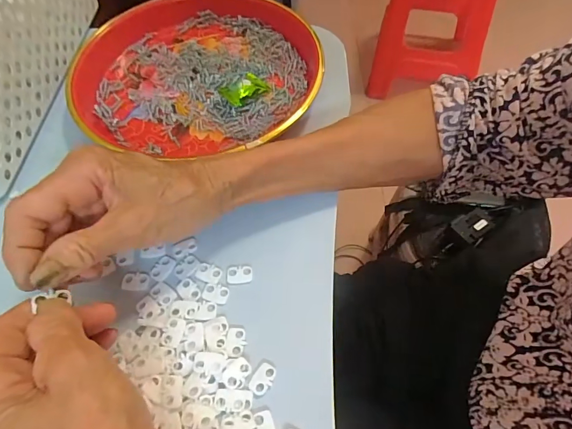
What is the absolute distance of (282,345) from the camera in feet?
0.832

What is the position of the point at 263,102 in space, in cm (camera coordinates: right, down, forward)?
(-2.0, -10.2, 35.8)

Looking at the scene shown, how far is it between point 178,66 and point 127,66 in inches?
2.04

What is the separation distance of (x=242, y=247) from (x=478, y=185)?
20.4 centimetres

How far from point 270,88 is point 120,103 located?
0.454 ft

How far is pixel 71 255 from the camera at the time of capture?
219 millimetres

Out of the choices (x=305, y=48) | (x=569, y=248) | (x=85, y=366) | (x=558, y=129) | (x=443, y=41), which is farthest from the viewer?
(x=443, y=41)

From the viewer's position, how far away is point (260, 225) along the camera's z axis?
0.298 metres

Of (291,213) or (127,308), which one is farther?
(291,213)

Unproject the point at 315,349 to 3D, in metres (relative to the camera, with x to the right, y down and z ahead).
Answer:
(0.019, 0.088, 0.253)

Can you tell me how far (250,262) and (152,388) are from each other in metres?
0.099

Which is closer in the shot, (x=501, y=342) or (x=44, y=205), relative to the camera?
(x=44, y=205)

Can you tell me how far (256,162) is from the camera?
0.861ft

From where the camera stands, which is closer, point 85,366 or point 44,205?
point 85,366

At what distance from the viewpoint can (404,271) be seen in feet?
1.434

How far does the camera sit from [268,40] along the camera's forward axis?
40.4cm

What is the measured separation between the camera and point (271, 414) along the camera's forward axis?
0.753ft

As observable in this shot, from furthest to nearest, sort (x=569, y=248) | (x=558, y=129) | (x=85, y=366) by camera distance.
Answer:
(x=569, y=248)
(x=558, y=129)
(x=85, y=366)

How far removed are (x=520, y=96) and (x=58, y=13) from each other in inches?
16.13

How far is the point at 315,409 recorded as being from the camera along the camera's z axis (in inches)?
9.13

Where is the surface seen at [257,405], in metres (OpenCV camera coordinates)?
(-0.017, 0.113, 0.232)

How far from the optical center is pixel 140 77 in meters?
0.392

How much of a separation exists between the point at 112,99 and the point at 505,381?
0.418m
